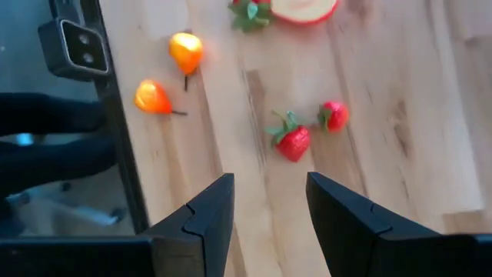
Compared with the red strawberry located at (334, 115), the jaws are further to the left in the image.
Left/right direction to push the orange pear-shaped fruit located at (152, 101) to the red strawberry located at (334, 115): right.
